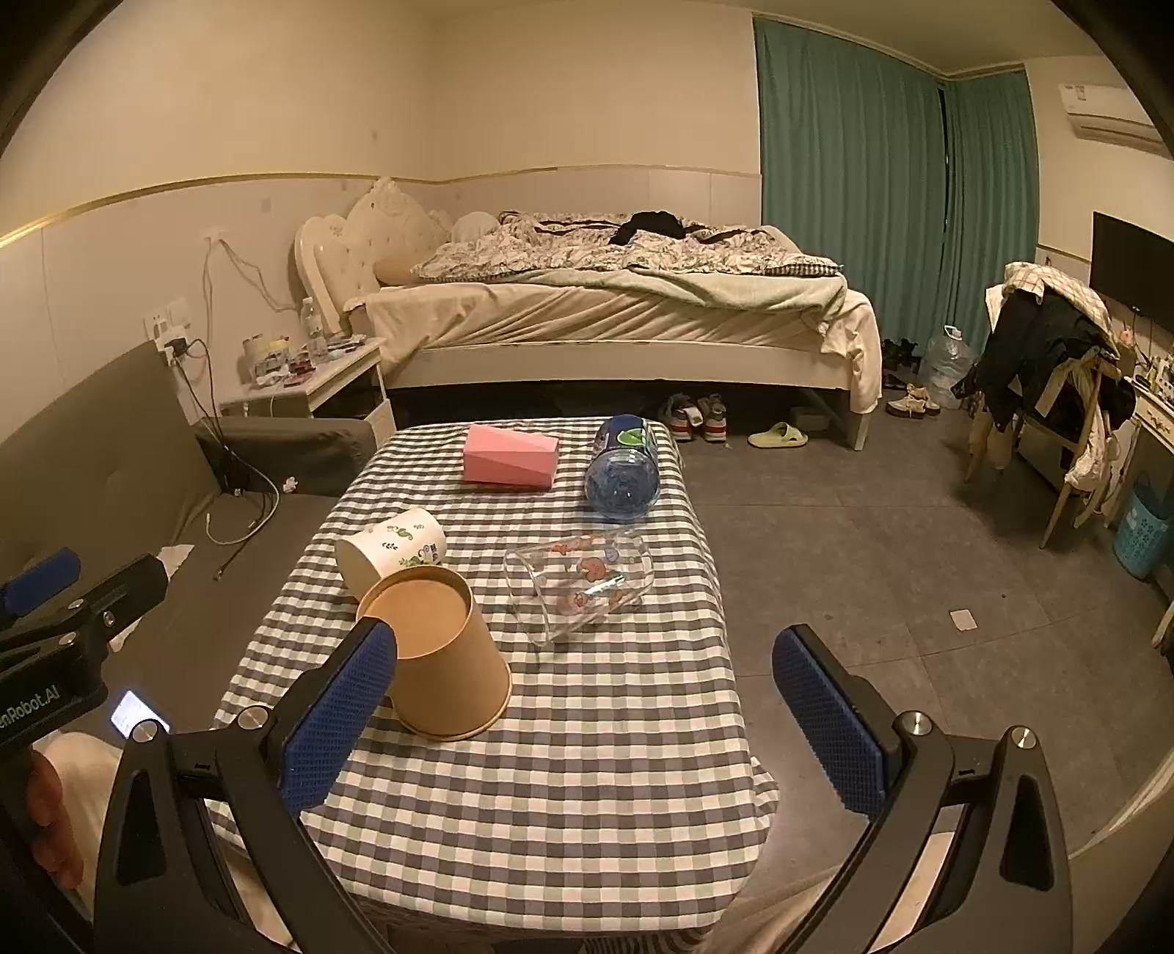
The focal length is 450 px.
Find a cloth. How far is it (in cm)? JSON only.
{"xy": [617, 759], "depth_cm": 24.0}
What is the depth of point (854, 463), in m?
1.49
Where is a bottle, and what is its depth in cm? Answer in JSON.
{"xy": [621, 485], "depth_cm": 42.2}
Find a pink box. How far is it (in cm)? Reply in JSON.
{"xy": [499, 455], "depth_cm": 46.2}
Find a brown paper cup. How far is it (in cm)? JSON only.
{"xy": [450, 687], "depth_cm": 23.2}
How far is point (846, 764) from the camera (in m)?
0.07
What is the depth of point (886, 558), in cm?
106.8
